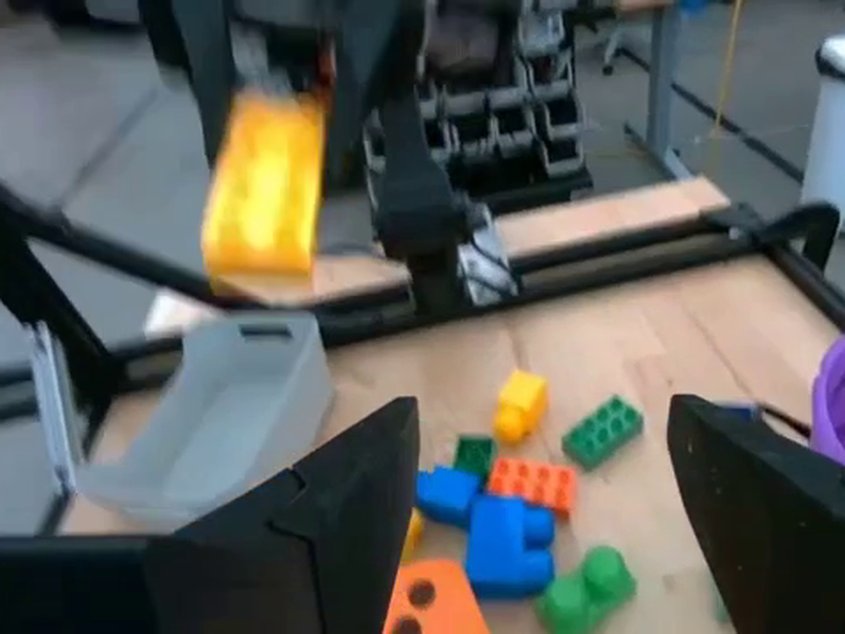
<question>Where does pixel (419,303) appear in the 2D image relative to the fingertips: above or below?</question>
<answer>Above.</answer>
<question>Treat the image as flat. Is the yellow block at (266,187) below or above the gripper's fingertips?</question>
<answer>Above.</answer>
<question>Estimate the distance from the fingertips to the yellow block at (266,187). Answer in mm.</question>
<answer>115 millimeters.</answer>
